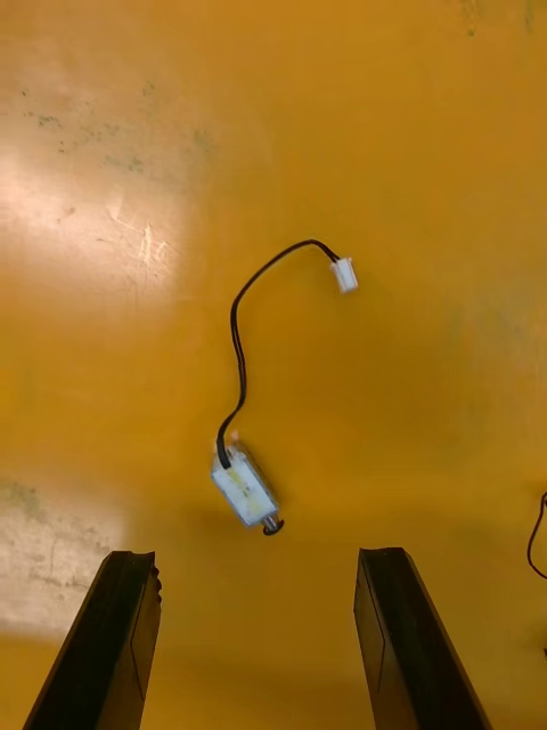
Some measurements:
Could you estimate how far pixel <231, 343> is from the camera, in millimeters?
126
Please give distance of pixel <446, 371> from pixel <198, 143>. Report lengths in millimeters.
94
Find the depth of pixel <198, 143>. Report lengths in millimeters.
117
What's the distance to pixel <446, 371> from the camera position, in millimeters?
131
